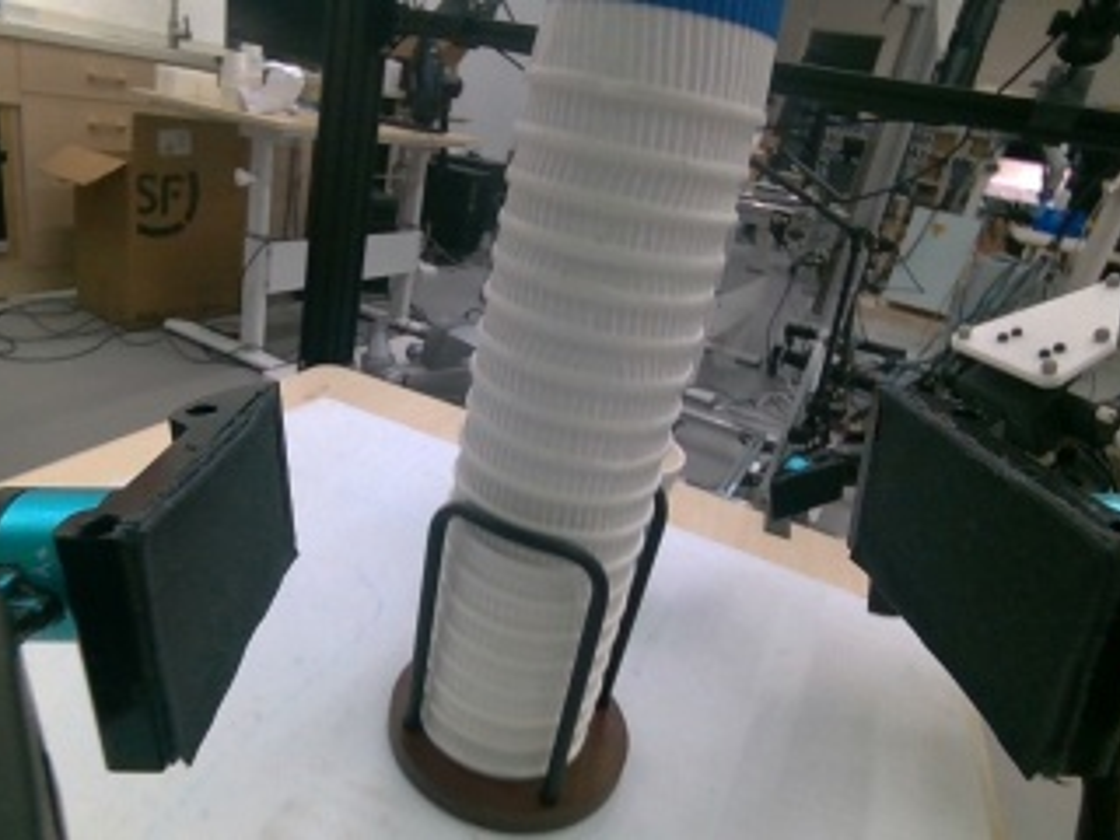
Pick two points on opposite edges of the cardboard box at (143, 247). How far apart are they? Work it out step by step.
Actual size ≈ 61.8 cm
Endpoints: (143, 117), (143, 323)
Size in pixels = 323 - 117 = 206 px
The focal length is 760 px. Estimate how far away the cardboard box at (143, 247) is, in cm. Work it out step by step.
Depth = focal length * actual size / size in pixels = 760 * 61.8 / 206 = 228.0 cm
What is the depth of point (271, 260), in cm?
214.9
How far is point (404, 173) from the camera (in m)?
2.82
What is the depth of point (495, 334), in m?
0.26
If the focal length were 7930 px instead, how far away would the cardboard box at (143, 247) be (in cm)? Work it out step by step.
Depth = focal length * actual size / size in pixels = 7930 * 61.8 / 206 = 2379.0 cm
